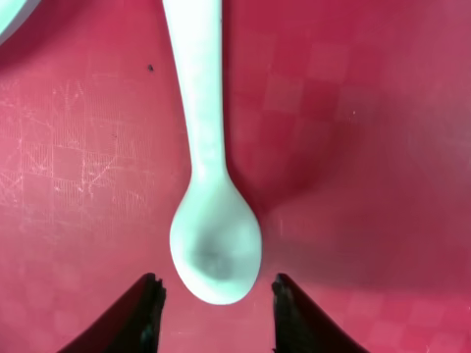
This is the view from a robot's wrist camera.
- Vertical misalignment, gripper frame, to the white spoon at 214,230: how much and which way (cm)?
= up by 0.4
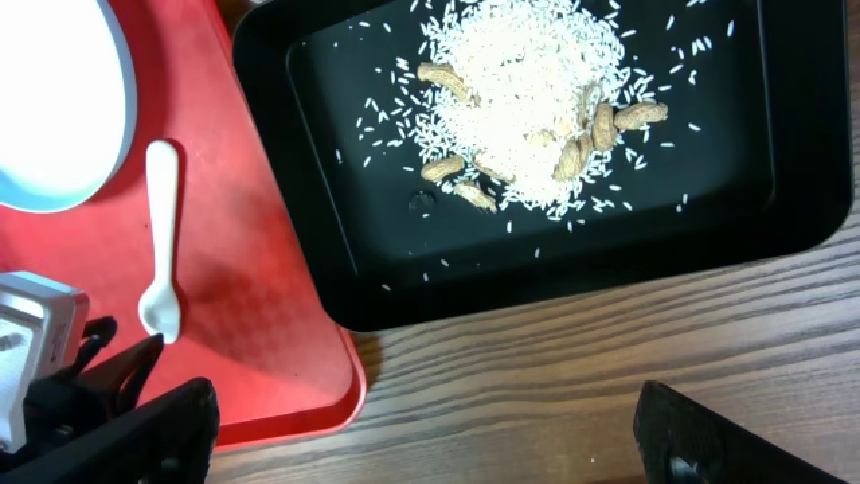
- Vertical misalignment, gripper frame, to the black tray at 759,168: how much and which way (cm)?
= up by 1.1
